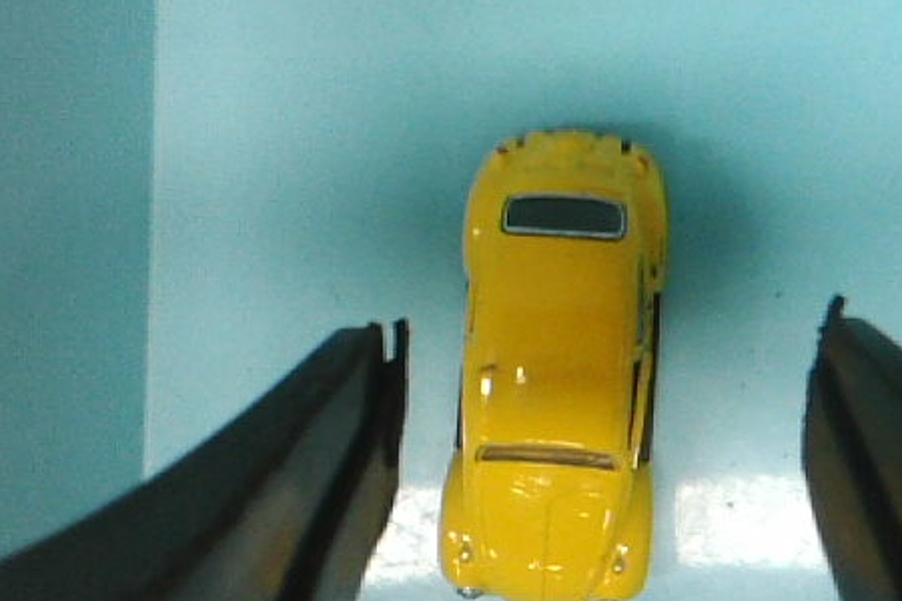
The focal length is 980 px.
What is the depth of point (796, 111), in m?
0.252
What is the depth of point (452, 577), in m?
0.220
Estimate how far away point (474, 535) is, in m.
0.218
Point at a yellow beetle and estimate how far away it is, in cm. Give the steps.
Location: (546, 493)
Endpoints: (463, 362), (655, 373)
Size in the image = sqrt((655 - 463)**2 + (373 - 362)**2) = 192 px
True size ~ 4.2 cm
Distance = focal length * true size / size in the image = 980 * 4.2 / 192 = 21.4 cm
